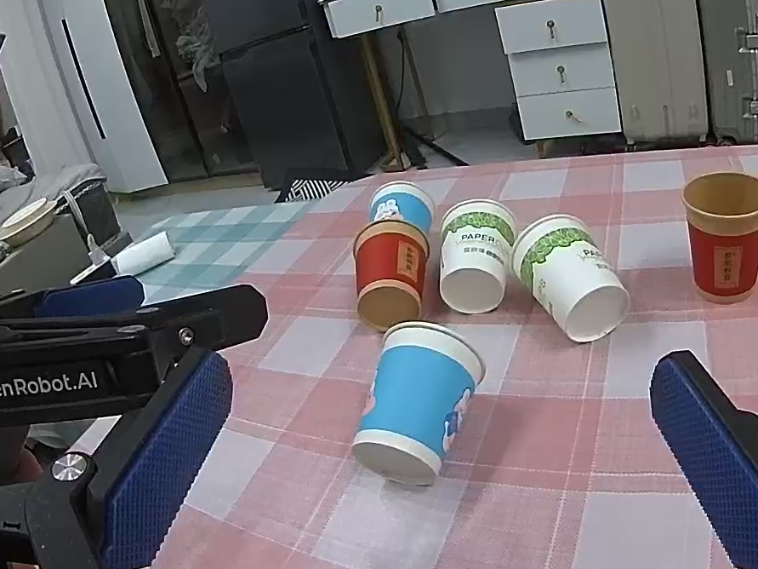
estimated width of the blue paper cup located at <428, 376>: 59 mm
